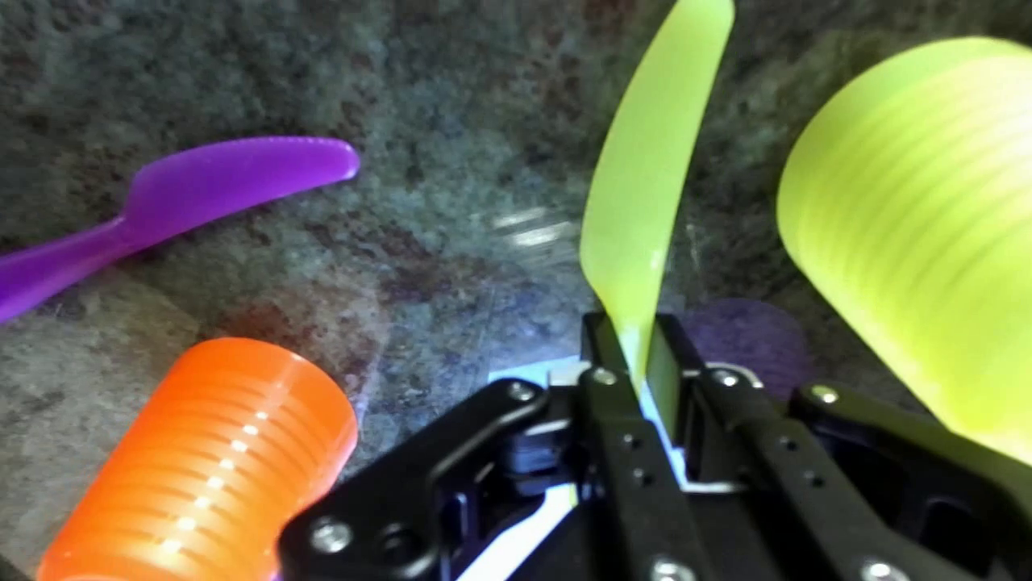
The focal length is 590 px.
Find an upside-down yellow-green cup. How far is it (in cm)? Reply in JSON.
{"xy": [928, 234], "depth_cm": 11.3}
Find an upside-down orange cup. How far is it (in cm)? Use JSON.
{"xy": [209, 467], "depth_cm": 18.1}
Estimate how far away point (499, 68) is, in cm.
15.9
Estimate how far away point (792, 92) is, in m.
0.155
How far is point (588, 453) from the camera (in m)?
0.099
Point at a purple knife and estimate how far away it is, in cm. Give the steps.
Pixel: (218, 185)
Edge pixels: (148, 164), (177, 234)
Apparent size = √((177 - 148)² + (234 - 164)²) = 76 px
Physical size ≈ 2.3 cm
Depth = focal length × physical size / apparent size = 590 × 2.3 / 76 = 17.9 cm
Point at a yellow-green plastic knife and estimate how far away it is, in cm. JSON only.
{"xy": [652, 177], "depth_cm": 14.6}
